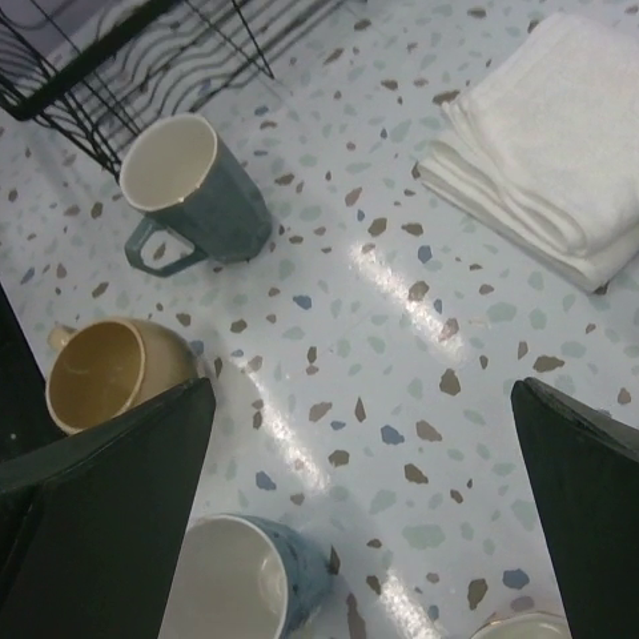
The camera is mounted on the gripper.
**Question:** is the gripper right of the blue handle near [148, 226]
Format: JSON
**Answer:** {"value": true}

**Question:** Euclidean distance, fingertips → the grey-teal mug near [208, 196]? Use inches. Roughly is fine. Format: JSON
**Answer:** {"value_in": 11}

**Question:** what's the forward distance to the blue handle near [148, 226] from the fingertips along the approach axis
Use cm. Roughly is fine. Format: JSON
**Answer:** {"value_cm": 22}

